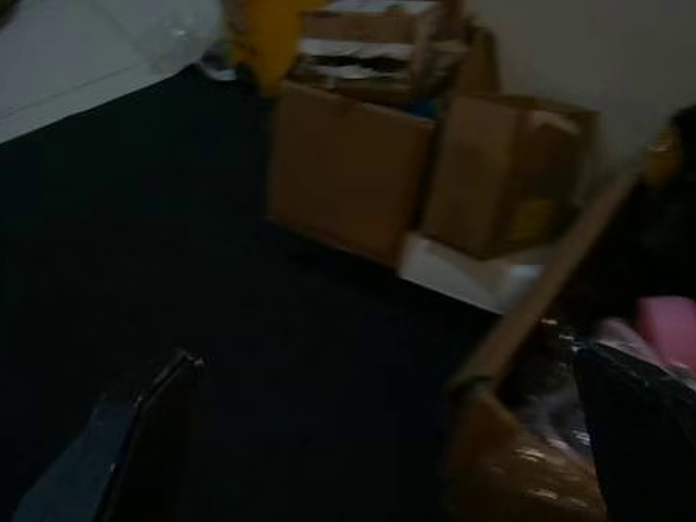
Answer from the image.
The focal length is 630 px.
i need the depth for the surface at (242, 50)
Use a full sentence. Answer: From the lens, the surface at (242, 50) is about 134.0 centimeters away.
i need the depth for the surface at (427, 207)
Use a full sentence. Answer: From the lens, the surface at (427, 207) is about 88.6 centimeters away.
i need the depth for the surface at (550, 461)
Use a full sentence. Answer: From the lens, the surface at (550, 461) is about 47.9 centimeters away.
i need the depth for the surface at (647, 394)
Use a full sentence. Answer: From the lens, the surface at (647, 394) is about 8.8 centimeters away.
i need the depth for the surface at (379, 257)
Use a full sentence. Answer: From the lens, the surface at (379, 257) is about 94.7 centimeters away.
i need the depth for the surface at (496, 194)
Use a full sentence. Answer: From the lens, the surface at (496, 194) is about 81.3 centimeters away.
